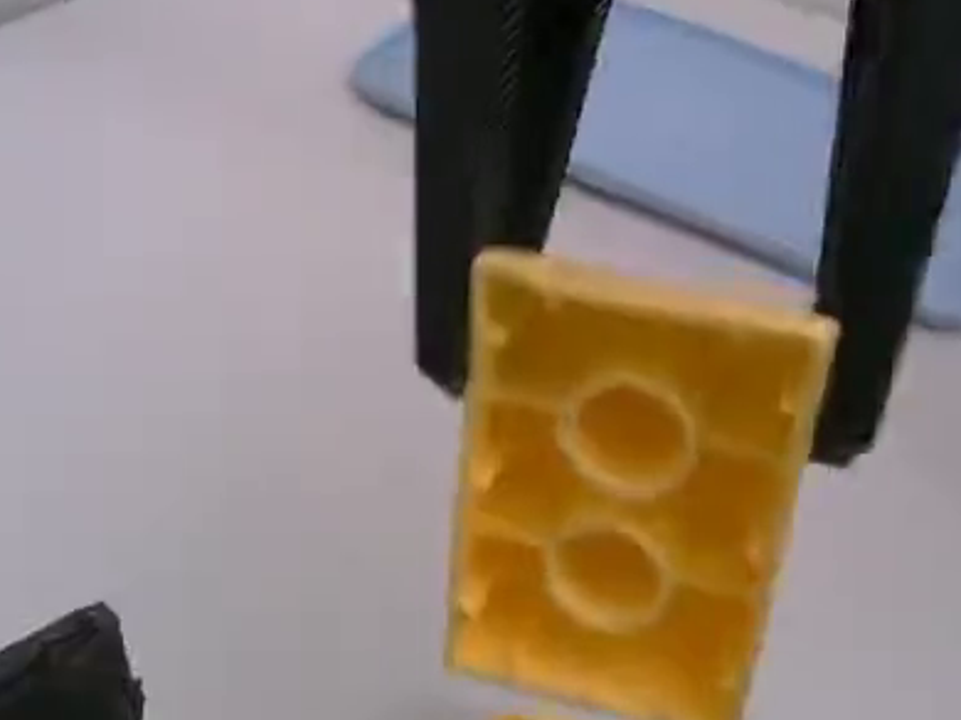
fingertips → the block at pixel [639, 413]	27 millimeters.
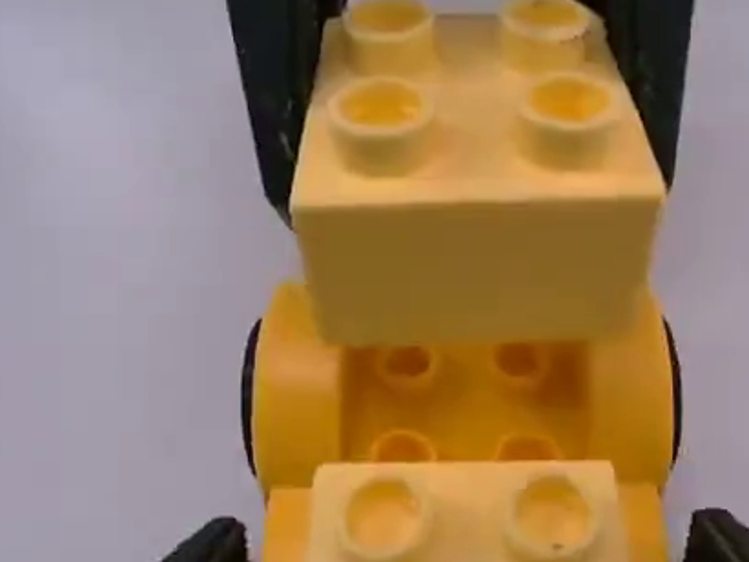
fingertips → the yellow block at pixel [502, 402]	21 millimeters.
